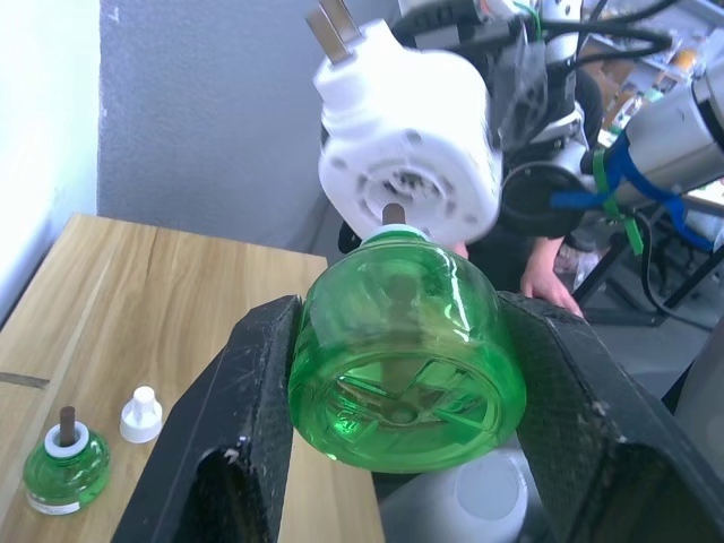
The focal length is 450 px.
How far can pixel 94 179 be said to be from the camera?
610 mm

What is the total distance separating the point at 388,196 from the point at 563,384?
3.42 inches

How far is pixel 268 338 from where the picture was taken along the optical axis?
75 millimetres

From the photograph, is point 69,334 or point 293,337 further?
point 69,334

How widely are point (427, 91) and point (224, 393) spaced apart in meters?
0.102

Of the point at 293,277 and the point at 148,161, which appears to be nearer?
the point at 293,277

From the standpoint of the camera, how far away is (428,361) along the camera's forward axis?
2.93 inches

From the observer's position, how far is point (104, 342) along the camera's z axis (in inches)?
13.24

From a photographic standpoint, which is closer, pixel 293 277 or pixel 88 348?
pixel 88 348

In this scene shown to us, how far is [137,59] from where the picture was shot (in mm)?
550

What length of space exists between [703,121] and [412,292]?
11.37 inches

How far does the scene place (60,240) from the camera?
41.6 cm

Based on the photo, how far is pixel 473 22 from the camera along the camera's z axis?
0.174 m

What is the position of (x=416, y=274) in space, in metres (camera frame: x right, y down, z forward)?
(0.011, 0.001, 0.085)

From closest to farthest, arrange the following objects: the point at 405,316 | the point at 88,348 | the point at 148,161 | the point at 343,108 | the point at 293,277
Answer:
the point at 405,316, the point at 343,108, the point at 88,348, the point at 293,277, the point at 148,161

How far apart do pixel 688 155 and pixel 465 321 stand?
28.5cm

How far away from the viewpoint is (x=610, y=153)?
12.08 inches

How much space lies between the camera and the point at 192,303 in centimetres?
39.7

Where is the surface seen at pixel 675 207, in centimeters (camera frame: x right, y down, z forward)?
(21.7, -4.3, 30.5)

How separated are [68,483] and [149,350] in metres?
0.115

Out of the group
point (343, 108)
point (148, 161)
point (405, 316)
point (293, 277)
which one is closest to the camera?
point (405, 316)

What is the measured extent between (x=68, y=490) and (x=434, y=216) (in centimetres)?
24.7

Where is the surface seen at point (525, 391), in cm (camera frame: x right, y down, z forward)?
(2.9, 2.1, 7.9)
